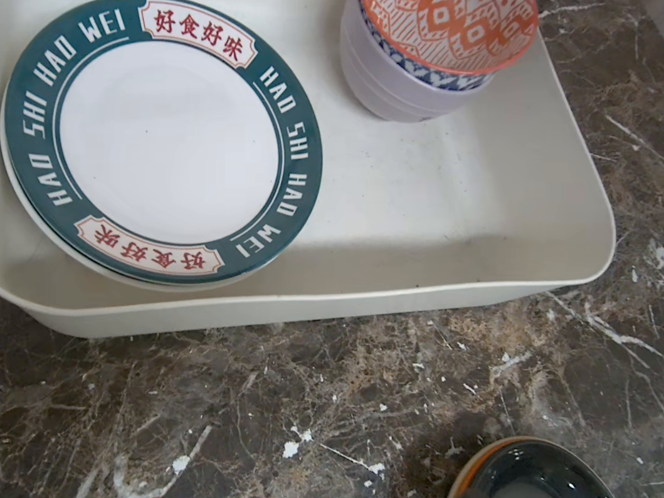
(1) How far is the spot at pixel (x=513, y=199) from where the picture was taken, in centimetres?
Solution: 36.3cm
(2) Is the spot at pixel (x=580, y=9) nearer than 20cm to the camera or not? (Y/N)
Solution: N
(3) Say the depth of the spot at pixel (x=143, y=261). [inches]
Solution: 7.9in
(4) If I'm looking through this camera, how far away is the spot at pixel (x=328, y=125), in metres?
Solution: 0.336m
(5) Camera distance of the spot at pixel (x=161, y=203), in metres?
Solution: 0.227m
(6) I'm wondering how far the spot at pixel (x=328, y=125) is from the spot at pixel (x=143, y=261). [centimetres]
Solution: 18.7cm
